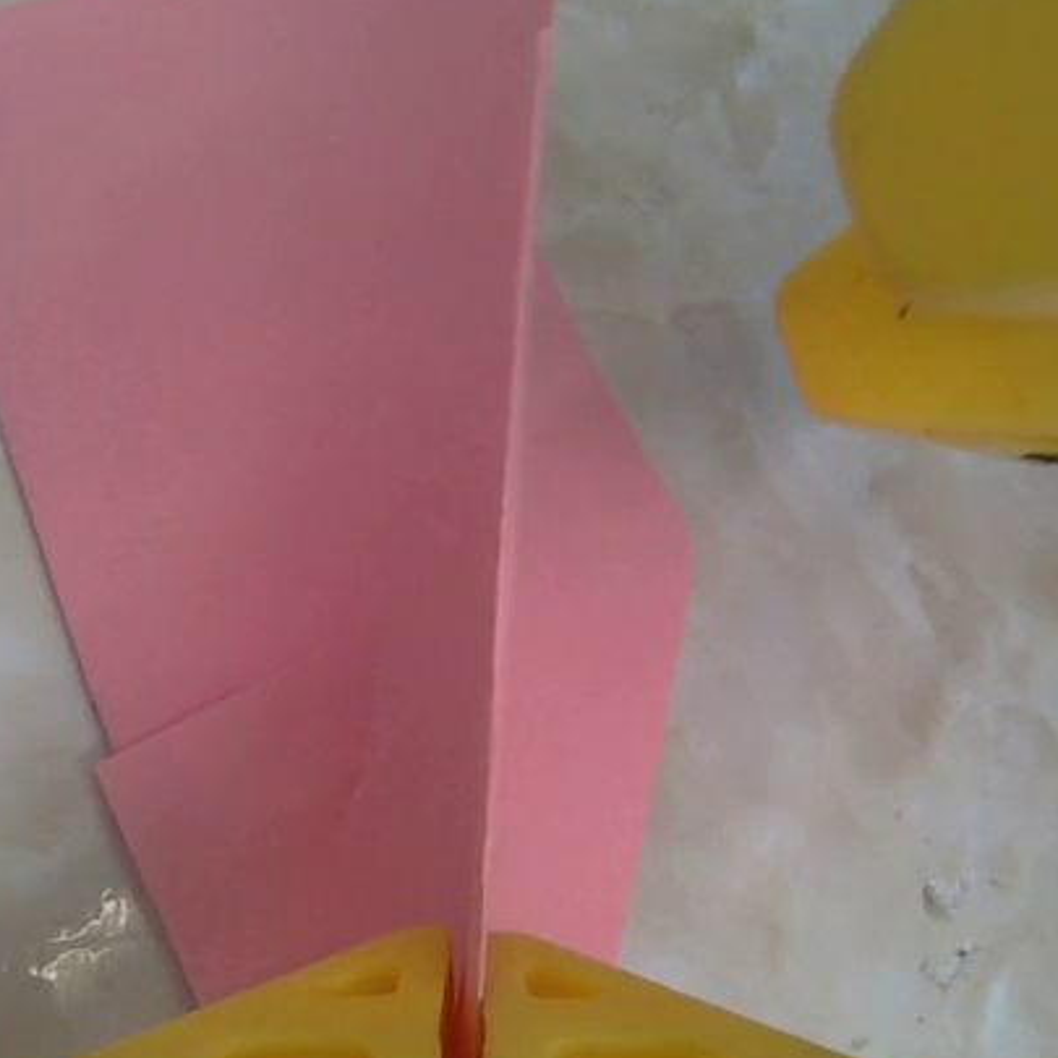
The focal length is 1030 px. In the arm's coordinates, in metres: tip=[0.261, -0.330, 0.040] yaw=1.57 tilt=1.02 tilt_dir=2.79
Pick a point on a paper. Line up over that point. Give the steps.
Paper: pixel (351, 518)
Going straight down, the gripper lands at: (351, 1004)
Gap right in the image ≈ -0.004 m
Gap up in the image ≈ 0.061 m
Image right, in the arm's axes = (cos(yaw), sin(yaw)) = (cos(1.57), sin(1.57)) = (0.001, 1.000)
Image up, in the arm's axes = (-sin(yaw), cos(yaw)) = (-1.000, 0.001)
Move = gap right * image right + gap up * image up = -0.004 * (0.001, 1.000) + 0.061 * (-1.000, 0.001) = (-0.061, -0.004) m
Target = tip + move = (0.261, -0.330) + (-0.061, -0.004) = (0.200, -0.334) m
Distance to move = sqrt((-0.061)^2 + (-0.004)^2) = 0.061 m
Lined up already (within 0.02 m)? 0.061 >= 0.02, so no
